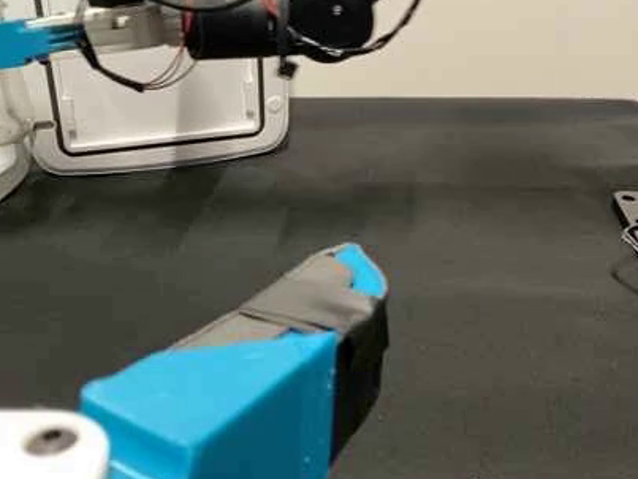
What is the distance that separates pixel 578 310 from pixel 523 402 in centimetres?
10.6

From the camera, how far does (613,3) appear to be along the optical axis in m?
0.863

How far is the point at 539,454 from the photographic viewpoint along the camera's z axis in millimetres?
364

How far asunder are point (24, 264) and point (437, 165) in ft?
1.297

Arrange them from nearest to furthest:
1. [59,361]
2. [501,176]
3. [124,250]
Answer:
1. [59,361]
2. [124,250]
3. [501,176]

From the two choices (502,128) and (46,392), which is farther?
(502,128)

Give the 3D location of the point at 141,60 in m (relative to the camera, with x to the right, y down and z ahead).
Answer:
(-0.176, -0.178, 0.681)

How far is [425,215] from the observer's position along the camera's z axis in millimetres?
604

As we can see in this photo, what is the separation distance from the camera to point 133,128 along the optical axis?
707mm

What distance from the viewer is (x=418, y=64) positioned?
2.961 feet

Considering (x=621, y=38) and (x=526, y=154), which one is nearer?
(x=526, y=154)

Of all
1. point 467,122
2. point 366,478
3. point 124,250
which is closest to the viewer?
point 366,478

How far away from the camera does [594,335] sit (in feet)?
1.482

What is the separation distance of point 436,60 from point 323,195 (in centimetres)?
34.8

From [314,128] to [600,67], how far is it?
36.3 cm

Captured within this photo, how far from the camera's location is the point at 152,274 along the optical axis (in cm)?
51.9

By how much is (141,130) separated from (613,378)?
488 millimetres

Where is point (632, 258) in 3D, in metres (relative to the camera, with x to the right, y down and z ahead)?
(0.221, 0.012, 0.537)

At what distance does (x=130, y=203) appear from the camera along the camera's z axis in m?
0.636

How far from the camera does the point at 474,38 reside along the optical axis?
34.91 inches

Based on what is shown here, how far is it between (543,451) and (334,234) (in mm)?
251

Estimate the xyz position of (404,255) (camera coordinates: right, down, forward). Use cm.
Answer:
(6.4, 1.1, 54.3)
